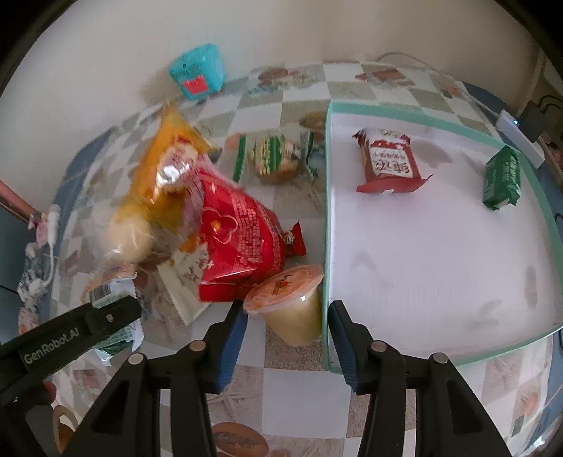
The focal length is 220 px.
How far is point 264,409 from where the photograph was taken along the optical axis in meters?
0.131

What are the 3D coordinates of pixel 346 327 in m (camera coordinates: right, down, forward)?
(0.028, 0.036, 0.091)

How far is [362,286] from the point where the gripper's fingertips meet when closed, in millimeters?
60

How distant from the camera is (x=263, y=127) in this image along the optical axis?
0.746 ft

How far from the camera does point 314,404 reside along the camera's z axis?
12.8 centimetres

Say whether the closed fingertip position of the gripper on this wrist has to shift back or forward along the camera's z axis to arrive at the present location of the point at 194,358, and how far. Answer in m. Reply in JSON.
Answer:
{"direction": "back", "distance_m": 0.062}

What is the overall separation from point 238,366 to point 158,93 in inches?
20.57

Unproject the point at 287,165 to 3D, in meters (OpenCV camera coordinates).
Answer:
(0.001, -0.072, 0.180)

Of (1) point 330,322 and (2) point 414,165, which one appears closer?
(1) point 330,322

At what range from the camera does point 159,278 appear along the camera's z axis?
184 millimetres

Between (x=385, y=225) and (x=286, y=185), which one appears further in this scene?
(x=286, y=185)

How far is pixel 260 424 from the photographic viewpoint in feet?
0.415

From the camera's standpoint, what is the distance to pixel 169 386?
0.201 feet

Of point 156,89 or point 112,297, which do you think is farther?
point 156,89

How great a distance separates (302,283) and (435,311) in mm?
115

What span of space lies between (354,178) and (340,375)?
162mm

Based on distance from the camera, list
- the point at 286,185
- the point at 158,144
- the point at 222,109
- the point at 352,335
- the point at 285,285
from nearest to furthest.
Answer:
the point at 352,335 → the point at 285,285 → the point at 158,144 → the point at 286,185 → the point at 222,109

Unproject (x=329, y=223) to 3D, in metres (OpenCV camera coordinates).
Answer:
(0.030, -0.016, 0.145)

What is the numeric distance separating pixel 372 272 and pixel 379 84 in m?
0.287

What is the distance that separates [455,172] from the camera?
16.6 cm

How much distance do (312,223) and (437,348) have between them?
146 mm

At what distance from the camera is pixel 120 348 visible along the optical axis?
0.111 m

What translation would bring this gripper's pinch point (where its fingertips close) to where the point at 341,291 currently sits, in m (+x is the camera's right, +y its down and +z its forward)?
(0.040, -0.005, 0.022)

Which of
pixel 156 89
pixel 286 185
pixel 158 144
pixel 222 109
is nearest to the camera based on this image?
pixel 158 144

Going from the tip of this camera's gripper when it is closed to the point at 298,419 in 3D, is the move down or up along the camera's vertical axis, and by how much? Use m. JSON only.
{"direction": "down", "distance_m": 0.092}

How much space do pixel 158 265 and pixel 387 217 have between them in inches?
8.05

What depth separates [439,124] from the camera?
0.539 ft
